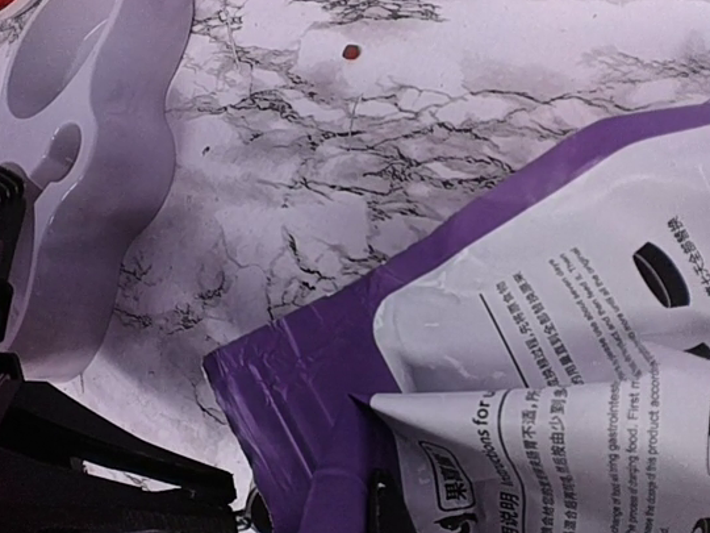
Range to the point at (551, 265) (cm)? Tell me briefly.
It's roughly 9.8 centimetres from the lens.
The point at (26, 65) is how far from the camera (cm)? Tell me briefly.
Somewhere near 25.9 centimetres.
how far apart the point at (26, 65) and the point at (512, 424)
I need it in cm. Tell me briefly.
Estimated: 37.9 centimetres.
